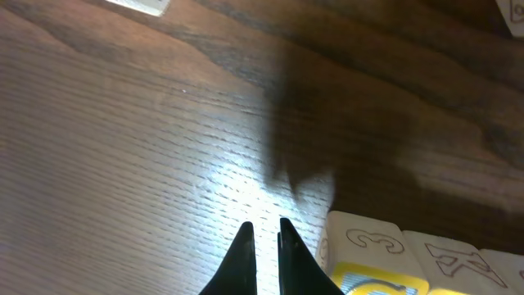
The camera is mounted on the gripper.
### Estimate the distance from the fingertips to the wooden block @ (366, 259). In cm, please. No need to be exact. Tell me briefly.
roughly 4 cm

